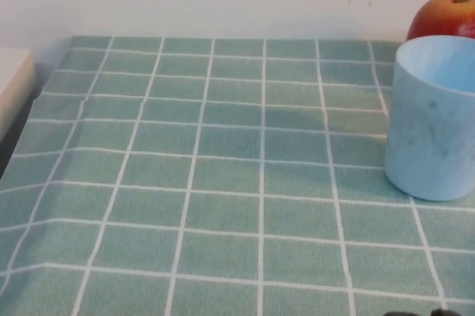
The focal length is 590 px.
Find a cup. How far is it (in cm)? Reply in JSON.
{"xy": [449, 107], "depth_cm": 33.5}
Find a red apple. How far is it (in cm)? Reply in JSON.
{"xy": [464, 13], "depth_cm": 43.6}
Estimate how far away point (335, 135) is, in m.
0.436
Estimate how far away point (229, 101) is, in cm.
47.1
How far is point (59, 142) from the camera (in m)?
0.426
